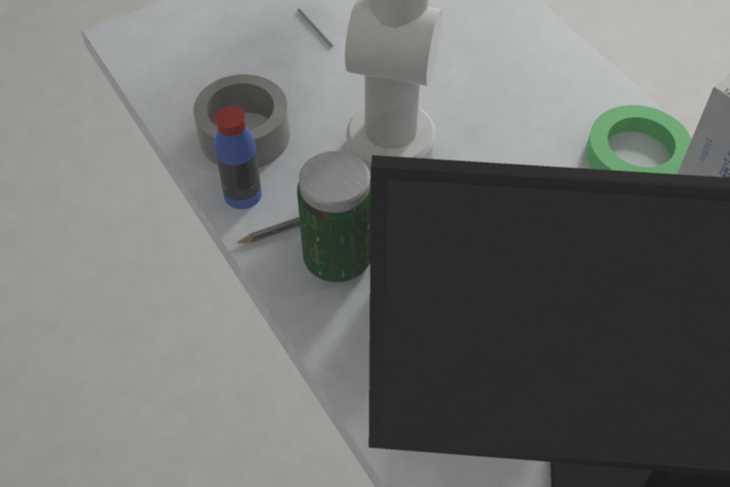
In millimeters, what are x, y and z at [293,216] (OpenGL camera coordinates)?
(-78, 29, -1006)

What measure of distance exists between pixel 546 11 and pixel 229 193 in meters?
0.506

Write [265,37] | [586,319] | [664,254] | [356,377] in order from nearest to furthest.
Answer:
[664,254], [586,319], [356,377], [265,37]

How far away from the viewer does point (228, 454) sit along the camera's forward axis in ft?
6.040

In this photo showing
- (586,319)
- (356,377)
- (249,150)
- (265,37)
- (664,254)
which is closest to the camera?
(664,254)

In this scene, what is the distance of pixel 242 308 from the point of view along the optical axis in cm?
204.5

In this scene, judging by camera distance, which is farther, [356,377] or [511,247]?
[356,377]

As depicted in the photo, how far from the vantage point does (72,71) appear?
249.2cm

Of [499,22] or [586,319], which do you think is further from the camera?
[499,22]

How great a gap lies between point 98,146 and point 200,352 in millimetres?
676

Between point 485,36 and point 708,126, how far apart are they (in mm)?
386

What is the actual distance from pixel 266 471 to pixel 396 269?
1.384 meters

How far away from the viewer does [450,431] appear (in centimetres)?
68.7

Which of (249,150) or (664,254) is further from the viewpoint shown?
(249,150)

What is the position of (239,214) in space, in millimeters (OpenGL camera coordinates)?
(-137, 31, -1007)

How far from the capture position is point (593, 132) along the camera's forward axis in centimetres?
104.7

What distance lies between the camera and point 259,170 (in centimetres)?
104.5

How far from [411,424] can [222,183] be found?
0.411 meters

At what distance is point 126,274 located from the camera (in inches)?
82.65

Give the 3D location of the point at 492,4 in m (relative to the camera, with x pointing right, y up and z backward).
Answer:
(0.168, 0.316, -1.216)

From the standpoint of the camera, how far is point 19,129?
7.760 ft

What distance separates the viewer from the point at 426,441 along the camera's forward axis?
705mm

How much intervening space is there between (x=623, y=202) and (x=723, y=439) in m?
0.287
